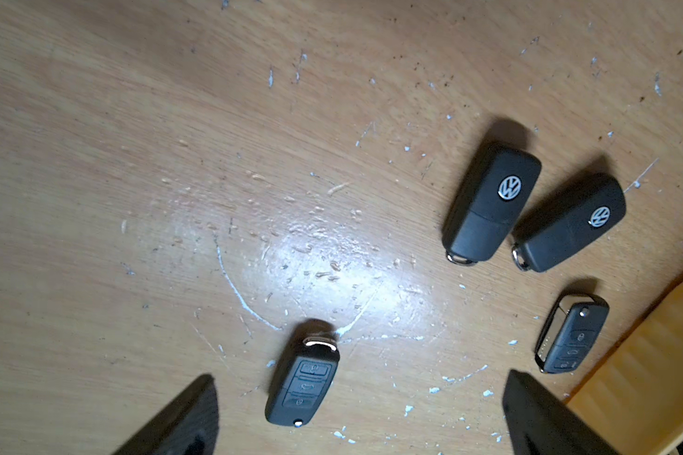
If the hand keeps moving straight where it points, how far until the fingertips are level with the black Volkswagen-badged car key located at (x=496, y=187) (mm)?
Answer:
Along the tool axis, the black Volkswagen-badged car key located at (x=496, y=187) sits beyond the tool tip by 88 millimetres.
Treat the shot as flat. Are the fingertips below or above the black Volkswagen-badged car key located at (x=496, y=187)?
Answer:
The fingertips appear below the black Volkswagen-badged car key located at (x=496, y=187) in the shot.
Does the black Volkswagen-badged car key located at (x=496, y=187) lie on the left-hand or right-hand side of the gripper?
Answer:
To reach the black Volkswagen-badged car key located at (x=496, y=187), the hand has to go right.
